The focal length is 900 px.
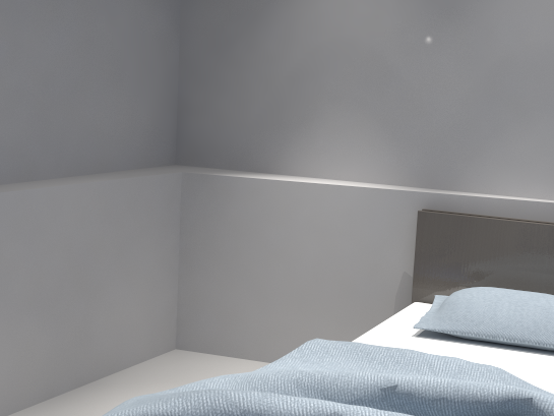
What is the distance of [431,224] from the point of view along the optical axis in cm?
401

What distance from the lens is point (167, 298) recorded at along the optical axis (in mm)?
4544

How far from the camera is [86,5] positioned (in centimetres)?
410

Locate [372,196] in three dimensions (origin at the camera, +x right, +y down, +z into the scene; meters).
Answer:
(0.45, -0.05, 4.19)

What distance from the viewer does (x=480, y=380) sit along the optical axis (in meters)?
2.84

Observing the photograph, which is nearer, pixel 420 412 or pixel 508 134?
pixel 420 412

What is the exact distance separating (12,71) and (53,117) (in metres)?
0.31

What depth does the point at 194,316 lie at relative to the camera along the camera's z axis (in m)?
4.60

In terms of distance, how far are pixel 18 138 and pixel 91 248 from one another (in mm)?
574

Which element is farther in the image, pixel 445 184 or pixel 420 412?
pixel 445 184

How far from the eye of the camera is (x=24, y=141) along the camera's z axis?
12.7ft

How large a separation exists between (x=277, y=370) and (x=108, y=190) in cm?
168

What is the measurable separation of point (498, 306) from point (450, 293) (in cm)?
55

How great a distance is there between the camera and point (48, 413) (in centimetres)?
376

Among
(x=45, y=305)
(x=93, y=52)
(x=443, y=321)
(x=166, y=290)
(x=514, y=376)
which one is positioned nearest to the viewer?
(x=514, y=376)

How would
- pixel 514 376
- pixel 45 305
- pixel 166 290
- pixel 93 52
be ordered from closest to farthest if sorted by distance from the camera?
pixel 514 376
pixel 45 305
pixel 93 52
pixel 166 290

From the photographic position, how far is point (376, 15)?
167 inches

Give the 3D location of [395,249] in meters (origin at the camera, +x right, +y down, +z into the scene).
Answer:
(0.55, 0.19, 4.17)

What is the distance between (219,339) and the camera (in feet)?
15.0

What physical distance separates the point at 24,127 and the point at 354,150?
5.02 ft

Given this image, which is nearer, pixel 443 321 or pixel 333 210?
pixel 443 321

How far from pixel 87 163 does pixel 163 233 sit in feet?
1.68

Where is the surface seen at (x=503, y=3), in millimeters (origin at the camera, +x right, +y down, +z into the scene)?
(1021, -920, 3963)
